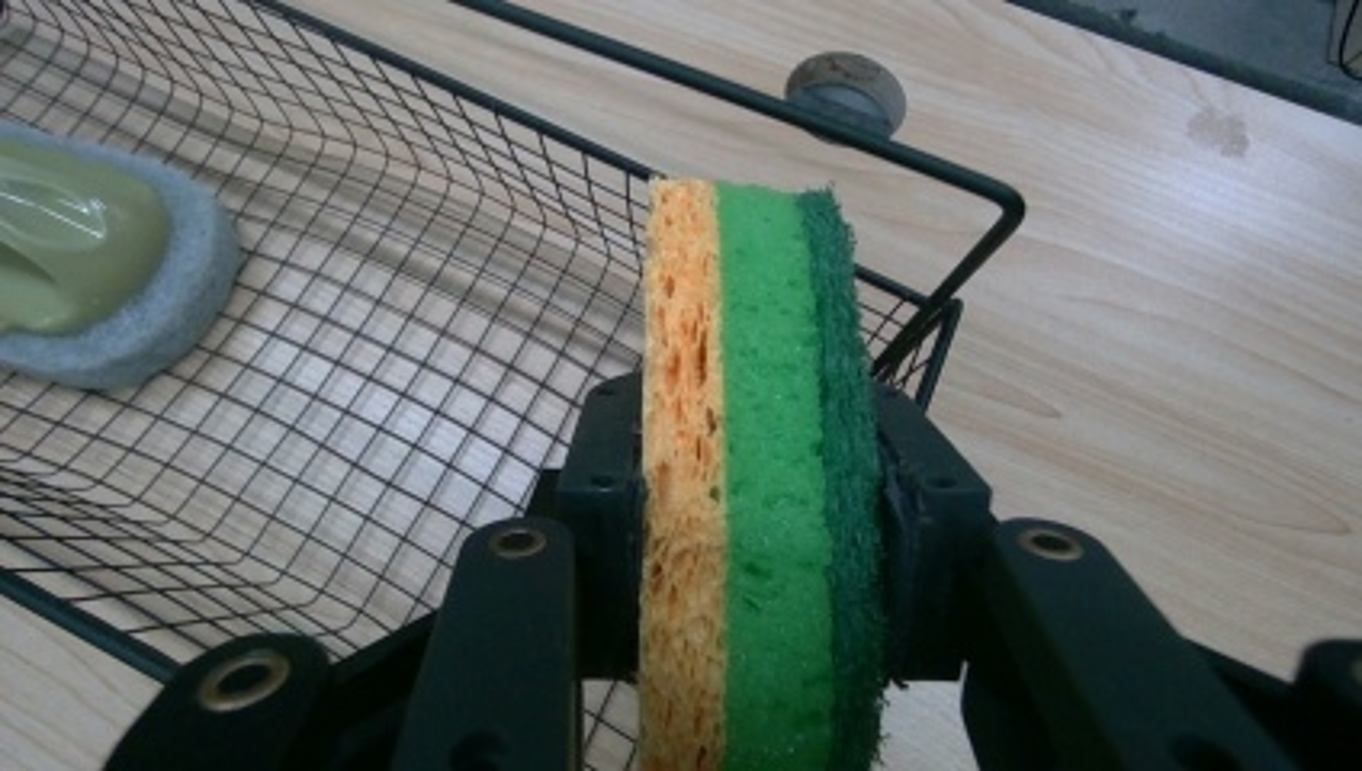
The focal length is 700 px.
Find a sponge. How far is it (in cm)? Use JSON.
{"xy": [762, 611], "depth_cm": 7.2}
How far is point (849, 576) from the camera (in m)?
0.073
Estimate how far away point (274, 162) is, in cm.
26.0
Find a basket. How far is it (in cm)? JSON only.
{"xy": [242, 499], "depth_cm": 21.5}
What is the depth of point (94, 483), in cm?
21.6
